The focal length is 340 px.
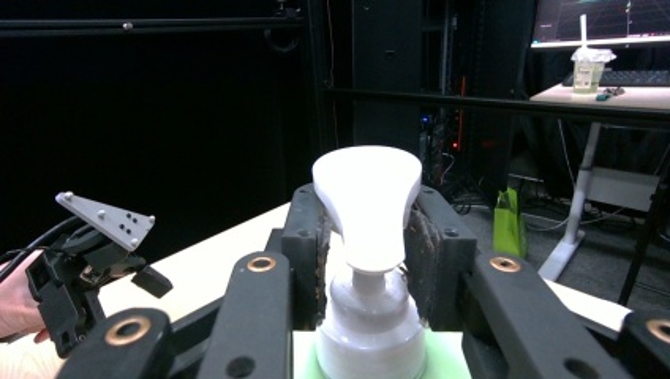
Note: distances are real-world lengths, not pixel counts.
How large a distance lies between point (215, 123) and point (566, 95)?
1.27 m

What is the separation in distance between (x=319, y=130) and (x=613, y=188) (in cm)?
126.3

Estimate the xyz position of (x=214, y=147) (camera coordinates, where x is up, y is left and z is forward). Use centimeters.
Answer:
(17.0, 49.4, 141.0)

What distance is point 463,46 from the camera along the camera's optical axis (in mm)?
1952

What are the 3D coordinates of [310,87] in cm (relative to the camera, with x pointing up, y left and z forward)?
(46.3, 10.8, 156.5)

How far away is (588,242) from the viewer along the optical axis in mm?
1626

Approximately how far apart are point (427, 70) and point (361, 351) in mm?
2205

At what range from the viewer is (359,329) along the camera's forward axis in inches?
3.39

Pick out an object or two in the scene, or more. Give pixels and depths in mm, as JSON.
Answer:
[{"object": "white pump", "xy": [365, 193], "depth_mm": 86}]

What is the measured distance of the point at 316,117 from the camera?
160.3 centimetres

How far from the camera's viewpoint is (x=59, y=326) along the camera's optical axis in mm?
273

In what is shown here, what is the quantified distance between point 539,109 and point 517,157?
121.2 cm

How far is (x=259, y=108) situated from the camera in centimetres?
154.4

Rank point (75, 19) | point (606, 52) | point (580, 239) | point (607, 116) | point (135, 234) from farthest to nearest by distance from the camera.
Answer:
1. point (580, 239)
2. point (606, 52)
3. point (75, 19)
4. point (607, 116)
5. point (135, 234)

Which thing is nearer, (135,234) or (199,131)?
(135,234)

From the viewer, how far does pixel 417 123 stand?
64.51 inches

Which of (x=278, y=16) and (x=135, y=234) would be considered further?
(x=278, y=16)

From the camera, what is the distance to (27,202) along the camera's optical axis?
991mm
